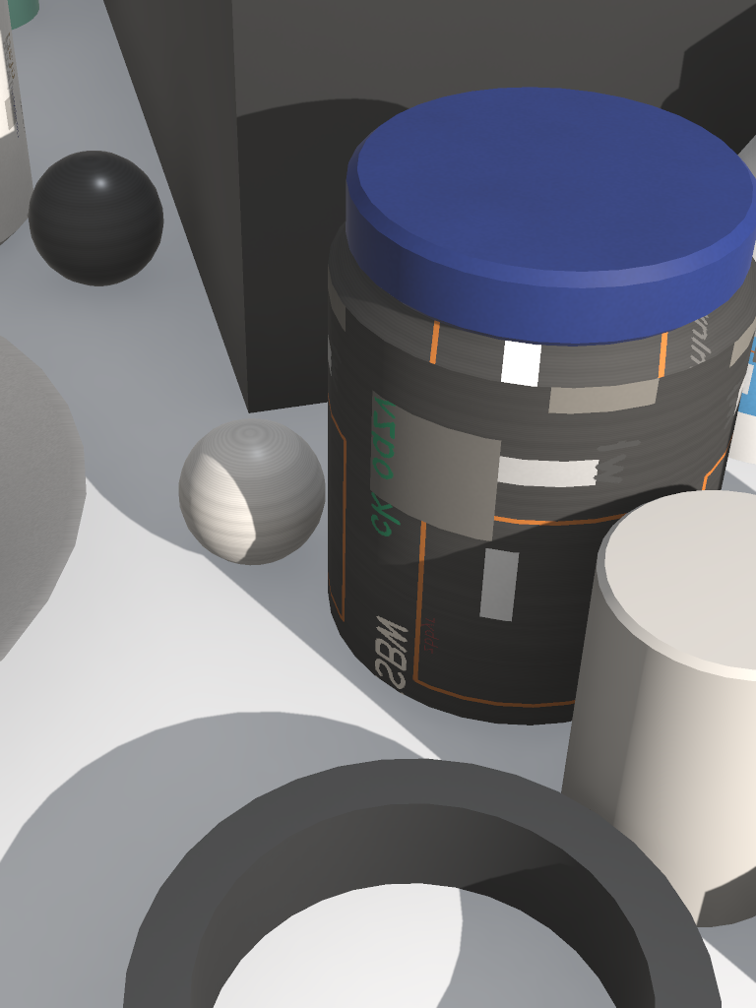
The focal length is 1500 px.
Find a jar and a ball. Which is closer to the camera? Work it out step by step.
Jar: pixel (522, 376), depth ≈ 26.0 cm
Ball: pixel (252, 491), depth ≈ 33.7 cm
Compare the depths: 26.0 < 33.7
Answer: jar
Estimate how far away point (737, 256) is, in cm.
26.4
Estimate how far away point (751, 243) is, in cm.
27.0
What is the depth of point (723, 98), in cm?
38.6
